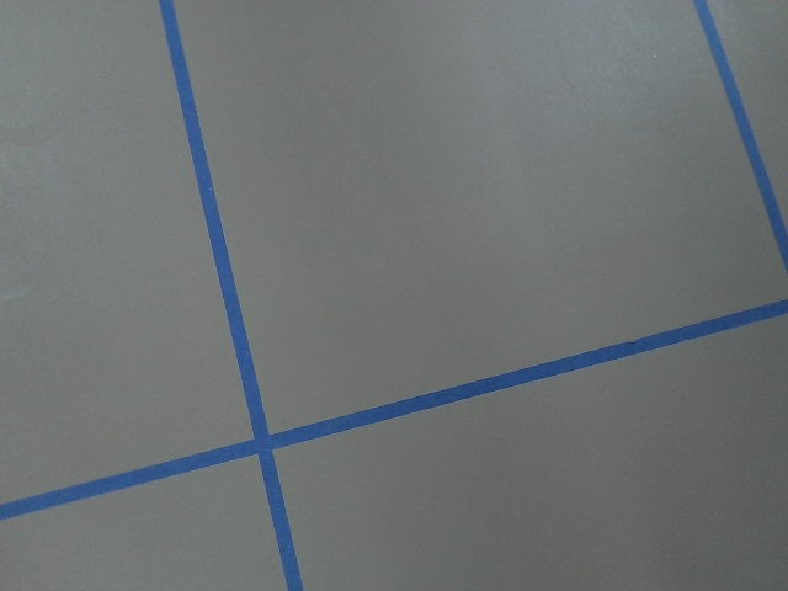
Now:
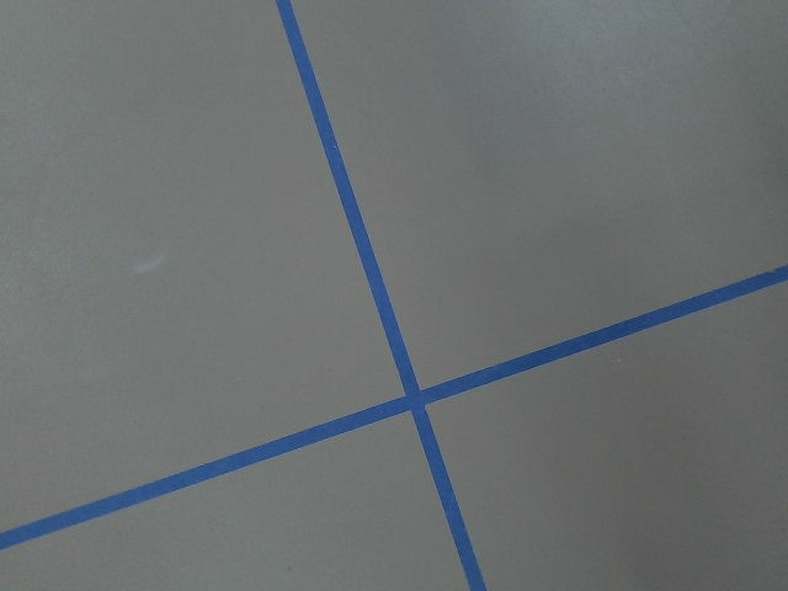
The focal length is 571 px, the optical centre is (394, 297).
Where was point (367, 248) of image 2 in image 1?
[230, 288]
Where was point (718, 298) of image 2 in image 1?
[577, 364]
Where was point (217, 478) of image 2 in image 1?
[56, 508]
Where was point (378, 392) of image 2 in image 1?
[226, 433]
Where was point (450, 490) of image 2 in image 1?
[288, 538]
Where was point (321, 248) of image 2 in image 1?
[185, 285]
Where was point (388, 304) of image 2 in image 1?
[245, 346]
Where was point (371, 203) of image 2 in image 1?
[239, 244]
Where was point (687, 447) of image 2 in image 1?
[531, 511]
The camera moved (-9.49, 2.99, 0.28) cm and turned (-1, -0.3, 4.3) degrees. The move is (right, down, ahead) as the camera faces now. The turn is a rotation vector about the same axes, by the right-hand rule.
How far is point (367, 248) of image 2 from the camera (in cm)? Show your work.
Same point in image 1: (230, 288)
Lens distortion: small
Corrected for the turn = (230, 288) rotated by (1, 0.3, -4.3) degrees = (233, 290)
Disparity in x = 233 - 367 = -134 px
Pixels from centre = 233 - 394 = -161 px
Depth = (focal length · move right - pixels from centre · move ahead) / disparity = (571 · (-9.49) - (-161) · 0.28) / (-134) = (-5418.79 - (-45.08)) / (-134) = -5373.71 / (-134) = 40.1 cm
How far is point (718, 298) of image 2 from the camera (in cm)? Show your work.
Same point in image 1: (577, 364)
Lens distortion: small
Corrected for the turn = (577, 364) rotated by (1, 0.3, -4.3) degrees = (584, 340)
Disparity in x = 584 - 718 = -134 px
Pixels from centre = 584 - 394 = 190 px
Depth = (focal length · move right - pixels from centre · move ahead) / disparity = (571 · (-9.49) - 190 · 0.28) / (-134) = (-5418.79 - 53.2) / (-134) = -5471.99 / (-134) = 40.8 cm
